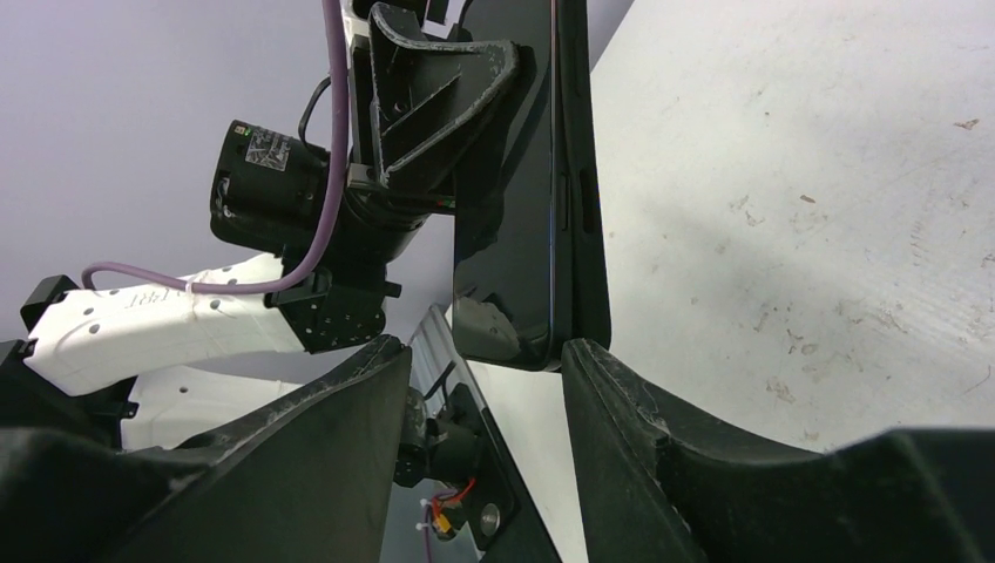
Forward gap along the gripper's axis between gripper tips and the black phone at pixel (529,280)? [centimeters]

2.2 cm

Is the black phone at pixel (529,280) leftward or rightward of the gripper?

right

